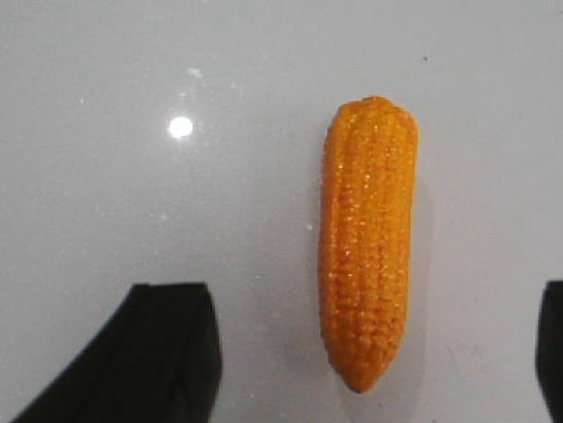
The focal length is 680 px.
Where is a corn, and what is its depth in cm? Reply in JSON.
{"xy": [370, 146], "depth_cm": 31.6}
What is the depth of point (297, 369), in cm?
30.8
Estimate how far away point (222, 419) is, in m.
0.30
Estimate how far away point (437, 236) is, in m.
0.34
